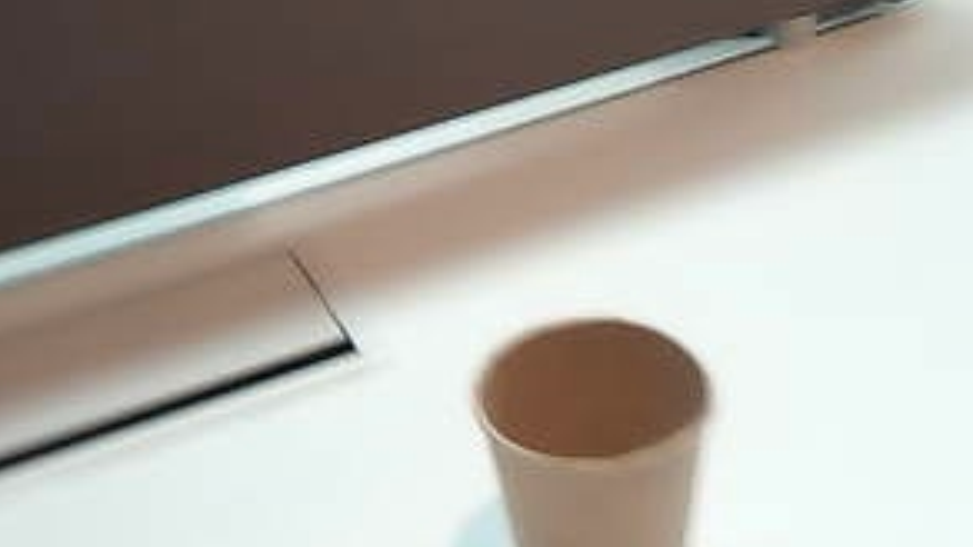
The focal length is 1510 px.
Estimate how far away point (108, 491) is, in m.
0.588
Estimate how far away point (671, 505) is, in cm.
46.4
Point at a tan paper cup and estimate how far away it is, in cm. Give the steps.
Location: (591, 405)
Edge pixels: (501, 485), (691, 485)
Span in the image = 691 - 501 = 190 px
Actual span ≈ 5.8 cm
Depth = focal length · actual span / span in the image = 1510 · 5.8 / 190 = 46.1 cm
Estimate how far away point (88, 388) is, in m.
0.645
